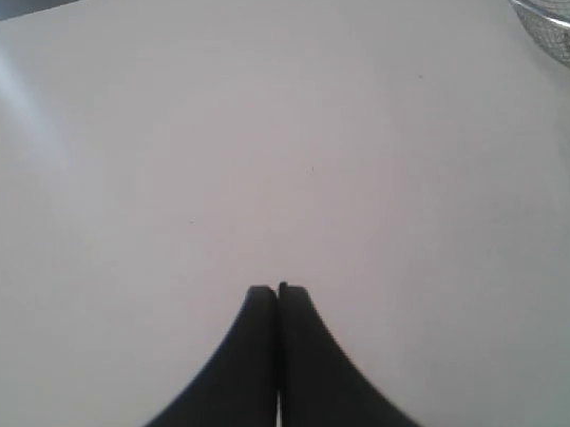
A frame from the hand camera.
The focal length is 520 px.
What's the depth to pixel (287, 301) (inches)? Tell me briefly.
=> From the viewpoint of this photo, pixel (287, 301) is 4.4 in away.
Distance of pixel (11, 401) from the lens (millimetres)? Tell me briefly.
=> Pixel (11, 401) appears at a camera distance of 269 mm.
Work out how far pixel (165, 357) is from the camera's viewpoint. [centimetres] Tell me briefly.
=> Pixel (165, 357) has a depth from the camera of 27.0 cm.
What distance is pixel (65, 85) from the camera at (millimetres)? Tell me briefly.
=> In this image, the depth of pixel (65, 85) is roughly 491 mm.
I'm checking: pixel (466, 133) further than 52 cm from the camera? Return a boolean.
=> false
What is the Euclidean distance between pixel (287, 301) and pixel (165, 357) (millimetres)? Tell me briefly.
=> A straight line from pixel (287, 301) to pixel (165, 357) would be 180 mm long.
